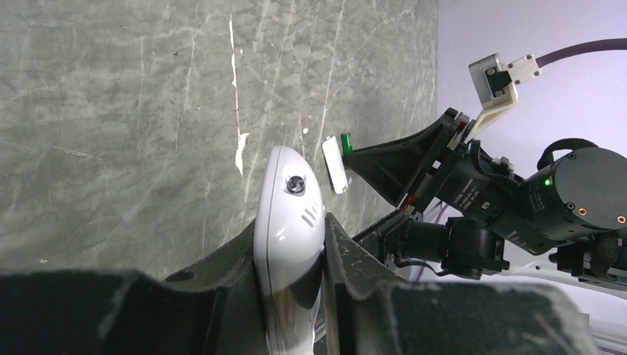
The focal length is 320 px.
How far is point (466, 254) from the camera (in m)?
0.446
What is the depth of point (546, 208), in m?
0.232
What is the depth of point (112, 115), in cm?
16.4
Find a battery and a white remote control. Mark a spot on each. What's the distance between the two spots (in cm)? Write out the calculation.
Battery: at (345, 138), depth ≈ 35.7 cm
White remote control: at (287, 210), depth ≈ 9.3 cm
Gap in the image plane ≈ 7.0 cm
Depth gap = 35.7 − 9.3 = 26.4 cm
Straight-line distance = √(gap in the image plane² + depth gap²) = √(7.0² + 26.4²) = 27.3 cm
